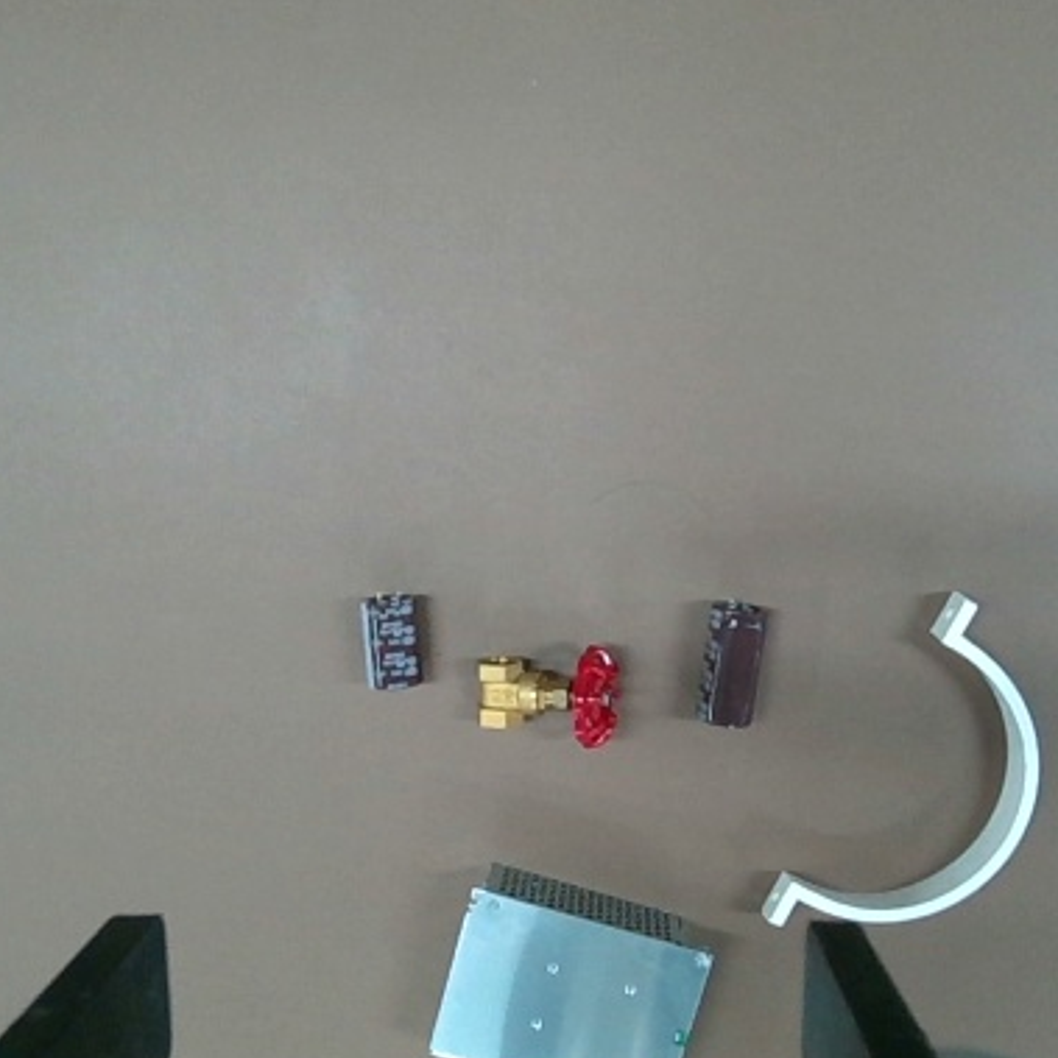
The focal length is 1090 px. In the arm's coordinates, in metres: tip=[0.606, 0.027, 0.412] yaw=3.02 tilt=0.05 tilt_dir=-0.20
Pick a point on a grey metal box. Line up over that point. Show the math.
Grey metal box: at (579, 984)
Where the gripper would land: (575, 621)
Gap right in the picture ≈ 0.001 m
Gap up in the picture ≈ -0.186 m
Picture right, in the arm's axes = (cos(yaw), sin(yaw)) = (cos(3.02), sin(3.02)) = (-0.993, 0.121)
Picture up, in the arm's axes = (-sin(yaw), cos(yaw)) = (-0.121, -0.993)
Move = gap right · picture right + gap up · picture up = 0.001 · (-0.993, 0.121) + (-0.186) · (-0.121, -0.993) = (0.022, 0.185) m
Target = tip + move = (0.606, 0.027) + (0.022, 0.185) = (0.628, 0.212) m
Length of the move = √(0.022² + 0.185²) = 0.186 m
Lined up before the move (within 0.02 m)? 0.186 ≥ 0.02, so no
